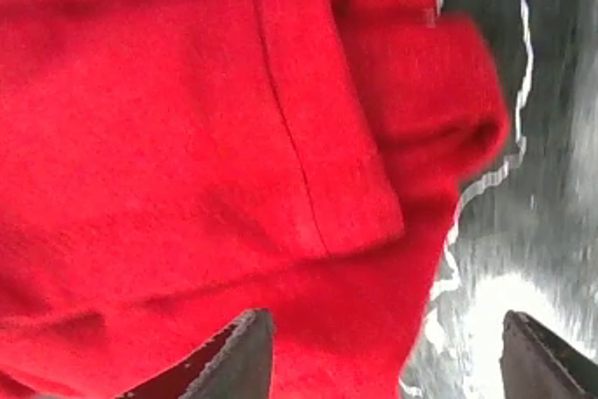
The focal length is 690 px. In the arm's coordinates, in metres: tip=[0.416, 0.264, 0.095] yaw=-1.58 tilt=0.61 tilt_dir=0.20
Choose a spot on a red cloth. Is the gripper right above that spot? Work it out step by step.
Red cloth: pixel (177, 100)
Where the gripper would land: (406, 266)
Offset right in the picture: about -0.056 m
Offset up in the picture: about 0.045 m
Picture right, in the arm's axes = (cos(yaw), sin(yaw)) = (cos(-1.58), sin(-1.58)) = (-0.009, -1.000)
Picture up, in the arm's axes = (-sin(yaw), cos(yaw)) = (1.000, -0.009)
Move = offset right * picture right + offset up * picture up = -0.056 * (-0.009, -1.000) + 0.045 * (1.000, -0.009) = (0.046, 0.056) m
Target = tip + move = (0.416, 0.264) + (0.046, 0.056) = (0.462, 0.320) m
Distance to move = sqrt(0.046^2 + 0.056^2) = 0.072 m
Lined up (within 0.02 m)? 0.072 >= 0.02, so no
